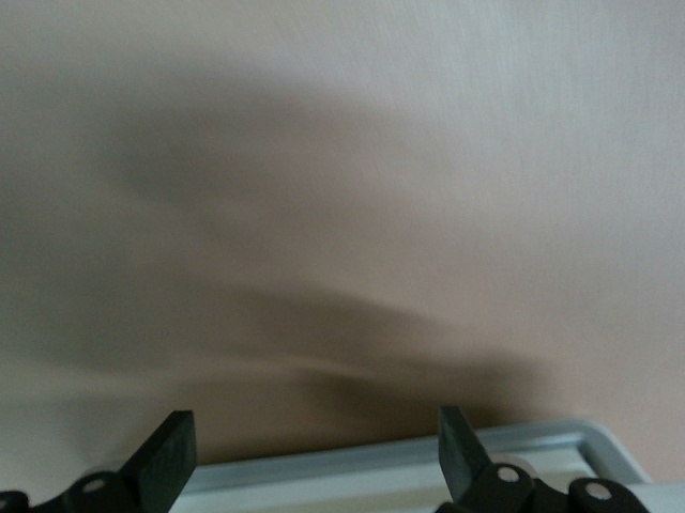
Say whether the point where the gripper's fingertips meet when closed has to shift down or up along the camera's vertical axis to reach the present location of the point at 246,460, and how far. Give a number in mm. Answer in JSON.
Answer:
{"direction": "down", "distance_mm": 48}

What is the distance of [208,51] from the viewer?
0.14 m

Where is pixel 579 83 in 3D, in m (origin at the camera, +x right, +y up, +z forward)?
(0.085, 0.064, 0.149)

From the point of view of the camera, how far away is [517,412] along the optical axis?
21.4 centimetres

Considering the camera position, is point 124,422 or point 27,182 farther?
point 124,422

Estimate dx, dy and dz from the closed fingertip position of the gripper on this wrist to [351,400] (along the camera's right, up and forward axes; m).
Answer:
(0.013, -0.009, 0.047)

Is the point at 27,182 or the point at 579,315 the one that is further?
the point at 579,315

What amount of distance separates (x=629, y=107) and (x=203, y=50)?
157 millimetres

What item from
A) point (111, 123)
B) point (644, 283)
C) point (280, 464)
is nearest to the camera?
point (111, 123)

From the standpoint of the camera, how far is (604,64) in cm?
14.7

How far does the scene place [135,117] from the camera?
15.4 centimetres

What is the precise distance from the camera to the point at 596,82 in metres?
0.15

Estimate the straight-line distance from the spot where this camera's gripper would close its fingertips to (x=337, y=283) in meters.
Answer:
0.06

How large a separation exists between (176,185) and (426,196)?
100mm

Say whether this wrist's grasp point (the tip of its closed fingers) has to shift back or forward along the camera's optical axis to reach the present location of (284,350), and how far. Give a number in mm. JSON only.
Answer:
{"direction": "forward", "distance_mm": 33}

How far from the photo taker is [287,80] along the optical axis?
0.15m

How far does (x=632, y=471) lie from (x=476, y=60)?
187 mm

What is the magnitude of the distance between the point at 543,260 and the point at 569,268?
0.01 metres

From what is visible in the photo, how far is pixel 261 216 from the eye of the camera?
6.70 inches

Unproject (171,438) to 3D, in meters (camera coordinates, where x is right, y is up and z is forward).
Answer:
(-0.055, -0.056, 0.130)

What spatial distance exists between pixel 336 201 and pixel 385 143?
0.03m

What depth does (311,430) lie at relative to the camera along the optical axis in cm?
21.9

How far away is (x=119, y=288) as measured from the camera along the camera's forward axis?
0.603ft

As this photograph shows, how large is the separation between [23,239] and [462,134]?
0.19 m

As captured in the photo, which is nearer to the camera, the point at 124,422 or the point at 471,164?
the point at 471,164

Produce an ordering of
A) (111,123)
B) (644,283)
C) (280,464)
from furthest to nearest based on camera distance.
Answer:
(280,464) → (644,283) → (111,123)

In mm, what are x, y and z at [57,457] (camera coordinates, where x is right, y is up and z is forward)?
(-160, -109, 228)
